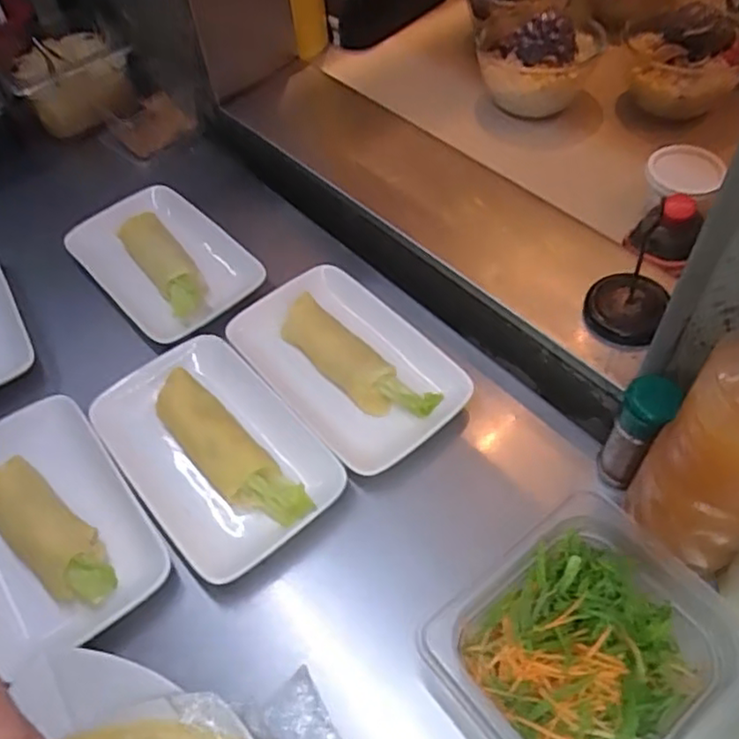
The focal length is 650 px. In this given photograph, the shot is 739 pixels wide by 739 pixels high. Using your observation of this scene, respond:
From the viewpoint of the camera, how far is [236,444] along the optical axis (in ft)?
1.748

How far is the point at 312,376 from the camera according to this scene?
60.0cm

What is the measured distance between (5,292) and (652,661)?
0.678 meters

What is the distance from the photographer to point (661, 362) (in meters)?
0.462

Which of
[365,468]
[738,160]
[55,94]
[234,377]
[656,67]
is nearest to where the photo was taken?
[738,160]

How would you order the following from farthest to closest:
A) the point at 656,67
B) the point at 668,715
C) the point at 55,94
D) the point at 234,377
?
the point at 55,94 > the point at 656,67 > the point at 234,377 > the point at 668,715

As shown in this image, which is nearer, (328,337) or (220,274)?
(328,337)

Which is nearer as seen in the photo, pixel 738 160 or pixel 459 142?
pixel 738 160

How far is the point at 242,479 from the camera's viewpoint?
1.717 feet

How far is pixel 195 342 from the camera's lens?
0.624 metres

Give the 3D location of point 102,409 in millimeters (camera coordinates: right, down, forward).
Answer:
(-234, 35, 573)

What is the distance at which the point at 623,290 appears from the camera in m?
0.549

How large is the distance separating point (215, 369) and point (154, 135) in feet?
1.518

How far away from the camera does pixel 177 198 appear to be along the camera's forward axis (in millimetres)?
754

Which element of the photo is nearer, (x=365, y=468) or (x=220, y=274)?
(x=365, y=468)

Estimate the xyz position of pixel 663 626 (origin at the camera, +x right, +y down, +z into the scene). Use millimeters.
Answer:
(197, 172, 438)

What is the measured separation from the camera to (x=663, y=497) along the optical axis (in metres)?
0.430

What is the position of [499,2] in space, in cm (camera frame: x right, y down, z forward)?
(15.7, -44.5, 79.2)

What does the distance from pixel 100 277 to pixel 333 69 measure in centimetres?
42.4

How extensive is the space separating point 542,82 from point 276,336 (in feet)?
1.328

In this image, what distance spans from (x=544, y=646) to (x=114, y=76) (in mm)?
842

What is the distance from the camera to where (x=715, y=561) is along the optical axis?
45.8 centimetres

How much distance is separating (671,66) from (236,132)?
500 millimetres
